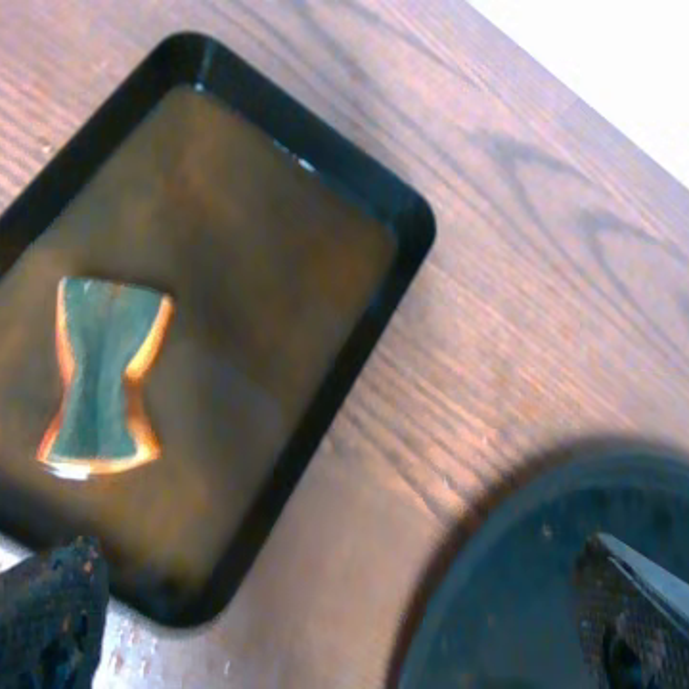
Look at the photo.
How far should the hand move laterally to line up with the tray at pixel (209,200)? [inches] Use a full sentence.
Compared with the fingertips, the tray at pixel (209,200) sits off to the side by 3.0 in to the left.
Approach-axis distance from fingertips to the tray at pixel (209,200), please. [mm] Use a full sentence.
The approach depth from the fingertips to the tray at pixel (209,200) is about 292 mm.
